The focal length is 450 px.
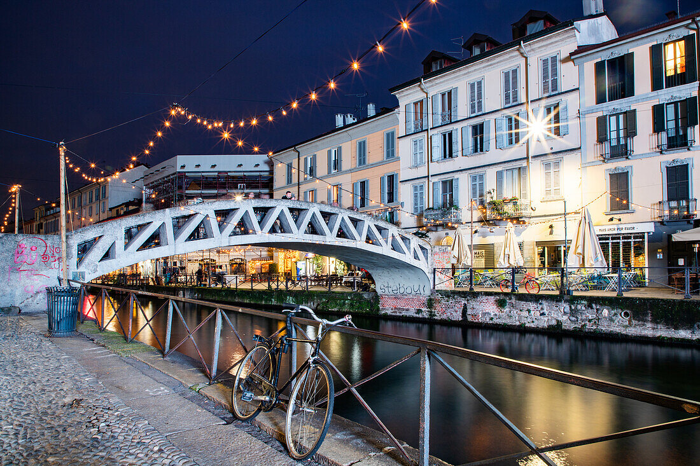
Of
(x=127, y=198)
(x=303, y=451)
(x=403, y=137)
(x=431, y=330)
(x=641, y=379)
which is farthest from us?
(x=127, y=198)

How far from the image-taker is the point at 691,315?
41.5 ft

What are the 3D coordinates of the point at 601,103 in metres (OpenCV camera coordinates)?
(11.36, -5.86, 20.22)

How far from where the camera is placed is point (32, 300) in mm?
11047

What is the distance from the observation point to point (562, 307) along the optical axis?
49.3ft

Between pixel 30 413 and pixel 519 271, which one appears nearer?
pixel 30 413

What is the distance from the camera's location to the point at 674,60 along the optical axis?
60.7ft

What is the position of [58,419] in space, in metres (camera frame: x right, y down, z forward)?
(-2.64, 1.69, 4.06)

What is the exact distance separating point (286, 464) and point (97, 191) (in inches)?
2286

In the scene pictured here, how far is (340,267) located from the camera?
30.0 metres

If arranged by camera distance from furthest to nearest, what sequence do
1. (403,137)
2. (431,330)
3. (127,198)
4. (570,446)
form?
(127,198) > (403,137) > (431,330) > (570,446)

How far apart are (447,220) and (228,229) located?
50.7 ft

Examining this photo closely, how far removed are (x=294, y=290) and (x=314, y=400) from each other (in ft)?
65.1

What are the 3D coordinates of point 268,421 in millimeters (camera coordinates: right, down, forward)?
(-744, 1713, 4074)

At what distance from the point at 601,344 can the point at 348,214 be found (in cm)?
906

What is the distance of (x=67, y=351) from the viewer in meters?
7.19

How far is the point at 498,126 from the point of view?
2369 centimetres

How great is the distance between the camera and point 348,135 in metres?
31.2

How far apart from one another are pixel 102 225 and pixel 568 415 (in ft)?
36.4

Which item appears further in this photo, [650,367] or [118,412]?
[650,367]

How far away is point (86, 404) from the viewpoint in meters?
4.44

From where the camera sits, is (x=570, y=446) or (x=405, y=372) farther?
(x=405, y=372)

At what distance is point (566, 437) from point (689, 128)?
16401 mm
